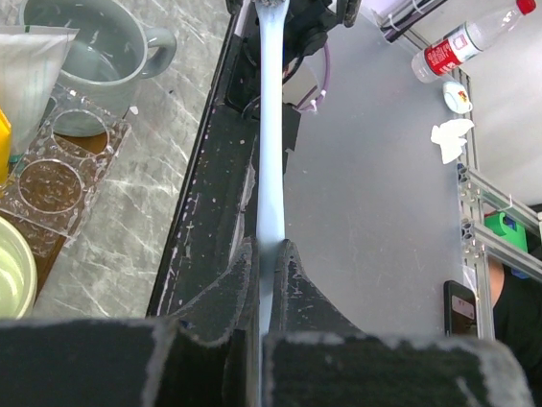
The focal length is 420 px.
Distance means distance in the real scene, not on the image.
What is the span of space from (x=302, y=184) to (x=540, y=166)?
53.53 inches

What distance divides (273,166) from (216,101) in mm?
401

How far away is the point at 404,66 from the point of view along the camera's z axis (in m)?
0.800

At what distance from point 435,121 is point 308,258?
461mm

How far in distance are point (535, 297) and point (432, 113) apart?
47.7 centimetres

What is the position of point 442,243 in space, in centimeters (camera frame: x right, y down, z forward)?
(29.3, 6.8, 69.2)

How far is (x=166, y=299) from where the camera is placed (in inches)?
16.07

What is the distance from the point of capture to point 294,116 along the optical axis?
1.903 feet

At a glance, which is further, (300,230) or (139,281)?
(300,230)

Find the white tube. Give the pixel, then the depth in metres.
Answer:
(20, 64), 0.240 metres

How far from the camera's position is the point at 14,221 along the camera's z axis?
272mm

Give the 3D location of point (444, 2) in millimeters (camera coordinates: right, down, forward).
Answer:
(307, -356, 711)

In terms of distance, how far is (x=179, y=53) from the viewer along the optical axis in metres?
0.509

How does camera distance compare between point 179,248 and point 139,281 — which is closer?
point 139,281

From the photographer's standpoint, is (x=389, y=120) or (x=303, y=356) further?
(x=389, y=120)

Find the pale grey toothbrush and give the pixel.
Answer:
[270,123]

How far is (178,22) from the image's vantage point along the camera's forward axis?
0.524 meters

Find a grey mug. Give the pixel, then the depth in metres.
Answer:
(92,40), 0.389 metres

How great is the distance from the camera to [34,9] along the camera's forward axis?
31.7 centimetres

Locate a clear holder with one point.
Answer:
(50, 184)

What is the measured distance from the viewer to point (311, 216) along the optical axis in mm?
542
